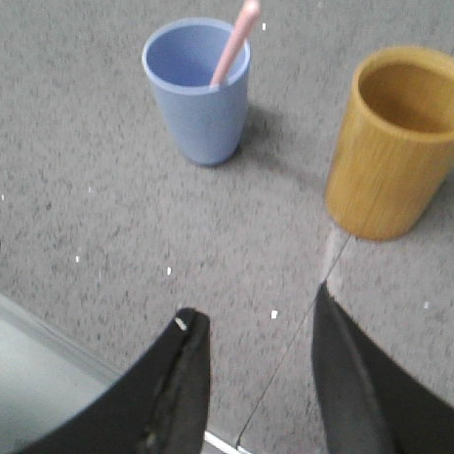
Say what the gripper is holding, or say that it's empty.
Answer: Nothing, it's empty
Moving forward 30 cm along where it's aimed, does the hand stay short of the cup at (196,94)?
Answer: No.
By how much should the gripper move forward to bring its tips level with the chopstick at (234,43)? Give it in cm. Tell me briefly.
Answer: Around 19.5 cm forward.
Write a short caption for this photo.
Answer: Two cups on a speckled grey surface
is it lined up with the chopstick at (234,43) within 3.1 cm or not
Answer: No.
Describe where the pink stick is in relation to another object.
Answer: The pink stick is in the blue cup.
